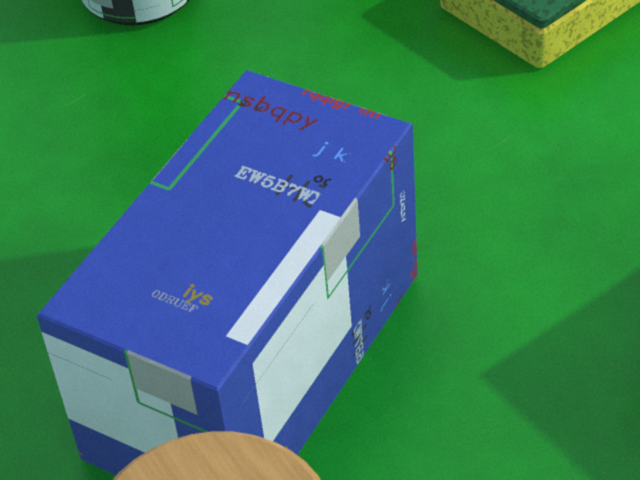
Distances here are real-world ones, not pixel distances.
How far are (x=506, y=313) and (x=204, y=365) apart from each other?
0.149 metres

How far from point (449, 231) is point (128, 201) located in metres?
0.128

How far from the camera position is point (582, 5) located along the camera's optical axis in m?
0.654

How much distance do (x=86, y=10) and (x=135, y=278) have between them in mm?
251

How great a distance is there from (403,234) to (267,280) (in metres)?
0.087

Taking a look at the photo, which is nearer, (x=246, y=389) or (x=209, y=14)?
(x=246, y=389)

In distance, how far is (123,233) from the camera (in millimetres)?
502

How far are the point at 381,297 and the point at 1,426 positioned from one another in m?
0.141

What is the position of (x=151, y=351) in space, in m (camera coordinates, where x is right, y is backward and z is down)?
(-0.050, -0.469, 0.033)

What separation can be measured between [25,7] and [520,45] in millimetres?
225

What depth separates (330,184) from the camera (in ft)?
1.677

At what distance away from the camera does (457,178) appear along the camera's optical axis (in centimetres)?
62.0

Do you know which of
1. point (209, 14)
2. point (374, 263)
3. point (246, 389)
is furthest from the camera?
point (209, 14)

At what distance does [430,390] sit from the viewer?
1.804 feet

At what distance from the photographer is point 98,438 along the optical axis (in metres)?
0.520

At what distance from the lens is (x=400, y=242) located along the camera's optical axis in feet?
1.827

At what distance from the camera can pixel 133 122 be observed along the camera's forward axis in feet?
2.147

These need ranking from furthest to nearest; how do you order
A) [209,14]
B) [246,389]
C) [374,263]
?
[209,14] > [374,263] > [246,389]

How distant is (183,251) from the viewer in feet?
1.625

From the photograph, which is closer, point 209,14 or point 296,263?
point 296,263

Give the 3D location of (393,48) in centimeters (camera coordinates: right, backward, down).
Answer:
(3.2, -67.5, -8.2)

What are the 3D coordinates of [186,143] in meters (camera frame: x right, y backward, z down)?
(-0.045, -0.529, -0.033)
